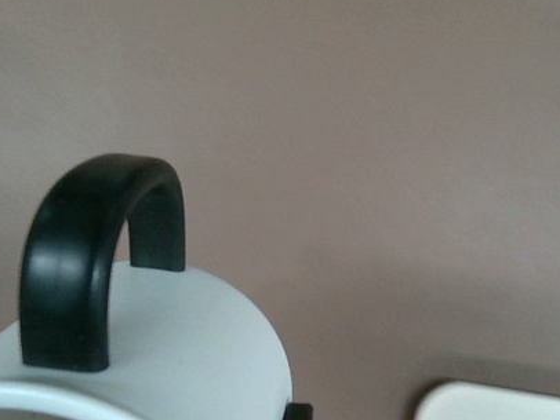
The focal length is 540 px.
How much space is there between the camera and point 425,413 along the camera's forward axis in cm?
41.4

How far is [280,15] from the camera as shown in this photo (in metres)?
0.423

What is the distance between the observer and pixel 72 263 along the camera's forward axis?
0.315ft

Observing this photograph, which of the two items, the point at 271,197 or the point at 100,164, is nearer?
the point at 100,164

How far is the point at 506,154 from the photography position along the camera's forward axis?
42.6 cm

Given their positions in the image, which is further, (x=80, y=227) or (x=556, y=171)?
(x=556, y=171)

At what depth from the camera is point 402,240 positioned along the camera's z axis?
0.422 m

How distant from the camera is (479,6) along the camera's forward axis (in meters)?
0.427

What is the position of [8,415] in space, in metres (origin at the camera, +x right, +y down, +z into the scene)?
(-0.077, 0.059, 0.152)

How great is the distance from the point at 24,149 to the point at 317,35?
0.784 ft

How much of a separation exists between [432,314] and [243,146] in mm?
201

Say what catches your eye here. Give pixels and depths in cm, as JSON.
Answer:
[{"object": "mug", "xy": [102, 398], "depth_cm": 9.5}]

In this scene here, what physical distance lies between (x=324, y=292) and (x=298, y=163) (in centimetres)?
10.4

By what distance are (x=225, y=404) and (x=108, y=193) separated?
49 mm

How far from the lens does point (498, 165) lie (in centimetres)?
42.5

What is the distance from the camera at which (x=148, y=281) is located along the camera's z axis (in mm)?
143

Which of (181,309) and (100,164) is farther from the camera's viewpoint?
(181,309)

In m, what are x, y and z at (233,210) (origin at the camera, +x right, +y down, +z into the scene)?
(-0.035, 0.001, 0.419)
